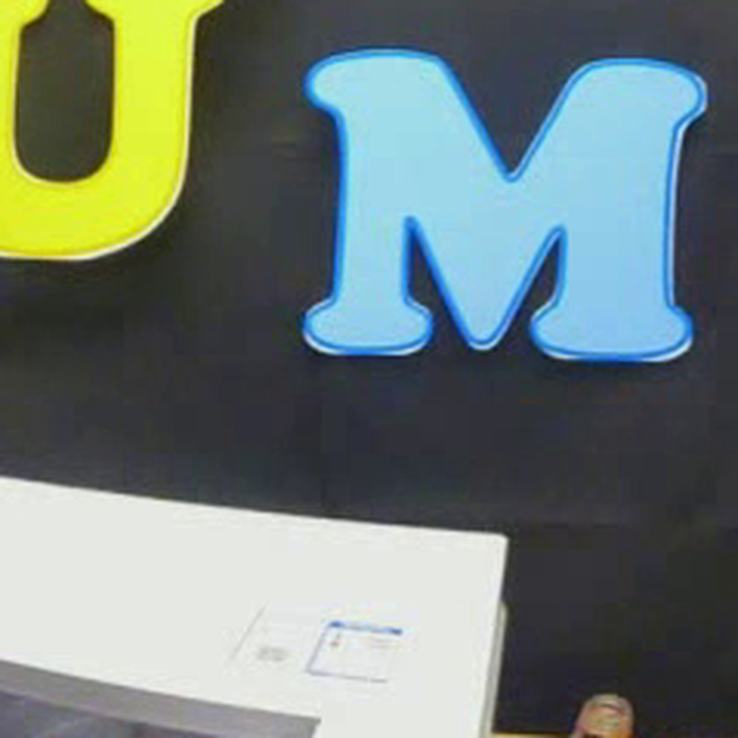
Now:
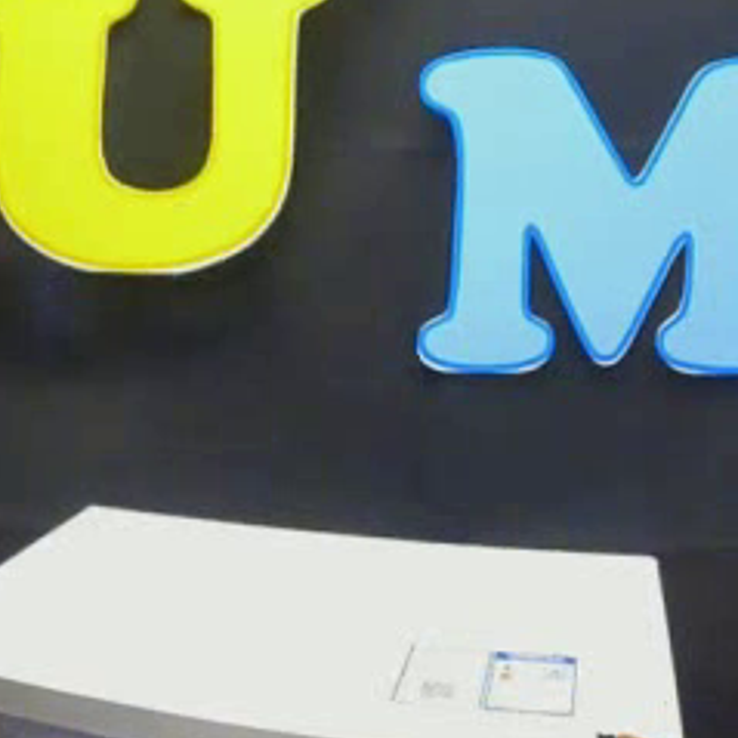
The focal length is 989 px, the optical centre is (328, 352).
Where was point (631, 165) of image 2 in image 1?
[508, 161]
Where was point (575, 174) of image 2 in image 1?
[455, 169]
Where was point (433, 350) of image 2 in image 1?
[318, 333]
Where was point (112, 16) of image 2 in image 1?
[24, 19]
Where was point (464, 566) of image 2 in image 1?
[323, 540]
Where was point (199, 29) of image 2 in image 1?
[103, 31]
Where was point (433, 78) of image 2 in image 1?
[321, 78]
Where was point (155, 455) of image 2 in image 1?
[62, 428]
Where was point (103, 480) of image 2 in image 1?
[13, 451]
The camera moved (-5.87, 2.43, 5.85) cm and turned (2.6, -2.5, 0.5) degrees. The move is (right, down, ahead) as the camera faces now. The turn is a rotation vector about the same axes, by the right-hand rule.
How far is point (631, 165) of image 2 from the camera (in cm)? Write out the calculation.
Same point in image 1: (508, 161)
Lens distortion: too large to triangulate
Depth by eye ~ 77.0 cm
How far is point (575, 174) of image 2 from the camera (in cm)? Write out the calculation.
Same point in image 1: (455, 169)
Lens distortion: too large to triangulate
Depth by eye ~ 77.7 cm
